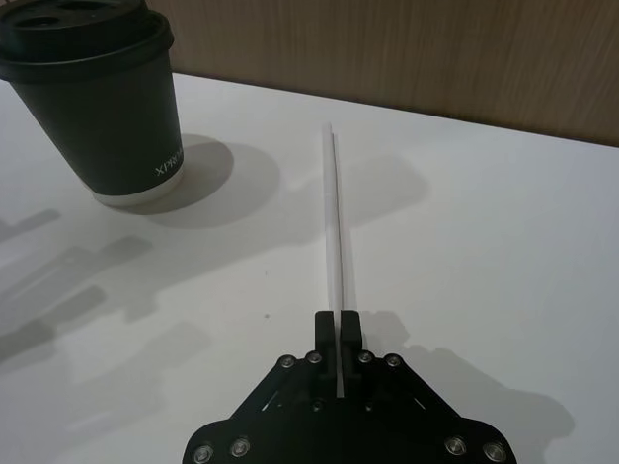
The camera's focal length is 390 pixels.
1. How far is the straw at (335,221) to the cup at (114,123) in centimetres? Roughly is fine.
approx. 13 centimeters
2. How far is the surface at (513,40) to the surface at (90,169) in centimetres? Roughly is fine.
approx. 29 centimeters
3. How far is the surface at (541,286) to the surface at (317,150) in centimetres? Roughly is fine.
approx. 17 centimeters
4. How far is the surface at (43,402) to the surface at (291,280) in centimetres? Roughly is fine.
approx. 12 centimeters
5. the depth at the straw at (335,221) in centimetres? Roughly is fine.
approx. 23 centimeters
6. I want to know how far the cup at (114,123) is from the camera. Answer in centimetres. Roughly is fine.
approx. 20 centimeters
